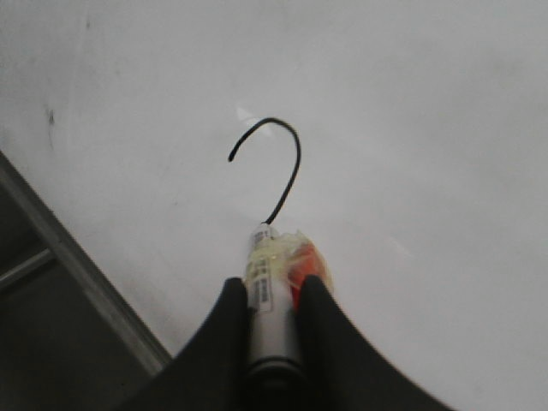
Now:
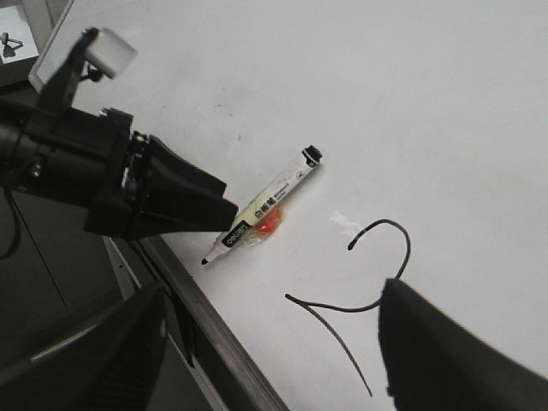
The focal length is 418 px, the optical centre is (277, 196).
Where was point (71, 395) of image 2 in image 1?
on the gripper
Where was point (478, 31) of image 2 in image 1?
out of view
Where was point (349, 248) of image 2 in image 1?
[230, 159]
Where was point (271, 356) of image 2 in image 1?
[149, 299]
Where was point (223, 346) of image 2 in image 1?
[93, 292]
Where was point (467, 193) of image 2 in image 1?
[367, 70]
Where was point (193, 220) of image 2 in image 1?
moved
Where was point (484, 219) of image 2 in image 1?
[386, 104]
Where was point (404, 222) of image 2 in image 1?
[292, 118]
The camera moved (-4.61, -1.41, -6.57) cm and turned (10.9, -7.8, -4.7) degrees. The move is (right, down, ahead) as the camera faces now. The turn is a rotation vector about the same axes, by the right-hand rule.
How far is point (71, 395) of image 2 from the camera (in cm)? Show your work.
In image 1: it moves with the camera, so can't triangulate
Depth by eye ≈ 6.4 cm
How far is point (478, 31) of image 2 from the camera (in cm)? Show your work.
In image 1: out of view, so can't triangulate
Depth by eye ≈ 27.7 cm
